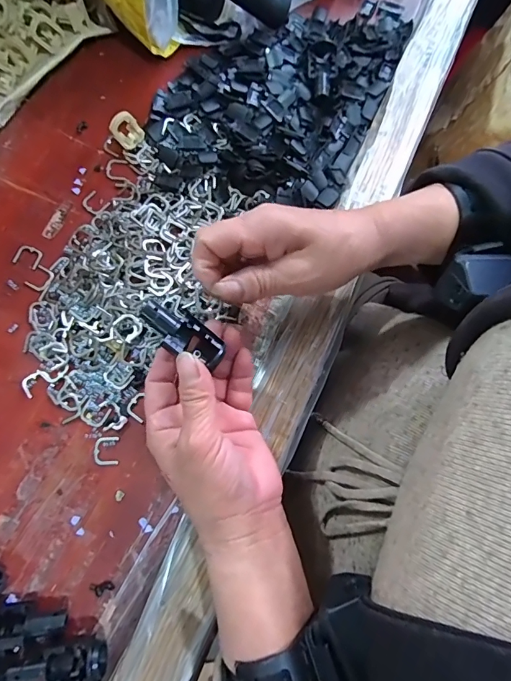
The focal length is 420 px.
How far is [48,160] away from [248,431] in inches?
11.09

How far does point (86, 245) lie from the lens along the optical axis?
329 mm

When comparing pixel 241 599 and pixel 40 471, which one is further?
pixel 40 471

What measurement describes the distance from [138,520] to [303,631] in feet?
0.412

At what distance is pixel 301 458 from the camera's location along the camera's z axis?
0.326m

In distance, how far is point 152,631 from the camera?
25.7 cm

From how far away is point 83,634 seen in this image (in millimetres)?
261

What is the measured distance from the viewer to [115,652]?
264mm

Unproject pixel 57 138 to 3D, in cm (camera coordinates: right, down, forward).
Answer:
(-16.8, -17.2, 35.9)

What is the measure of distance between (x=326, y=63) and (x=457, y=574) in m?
0.395

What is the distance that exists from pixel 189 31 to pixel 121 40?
0.206 feet

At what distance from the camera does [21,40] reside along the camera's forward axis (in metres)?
0.359

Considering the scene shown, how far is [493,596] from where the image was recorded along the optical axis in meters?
0.142

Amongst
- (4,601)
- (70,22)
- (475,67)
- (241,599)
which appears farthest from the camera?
(475,67)

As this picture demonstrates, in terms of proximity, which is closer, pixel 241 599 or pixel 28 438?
pixel 241 599

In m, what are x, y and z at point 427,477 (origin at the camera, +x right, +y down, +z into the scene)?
(0.075, 0.060, 0.185)

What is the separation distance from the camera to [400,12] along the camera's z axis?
416 mm

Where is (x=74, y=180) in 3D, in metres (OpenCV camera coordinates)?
(-0.149, -0.132, 0.348)

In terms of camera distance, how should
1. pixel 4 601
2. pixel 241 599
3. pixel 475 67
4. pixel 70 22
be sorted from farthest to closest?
1. pixel 475 67
2. pixel 70 22
3. pixel 4 601
4. pixel 241 599

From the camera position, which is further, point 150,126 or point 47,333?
point 150,126

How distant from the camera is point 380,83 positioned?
1.250 ft

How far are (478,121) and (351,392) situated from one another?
1.189ft
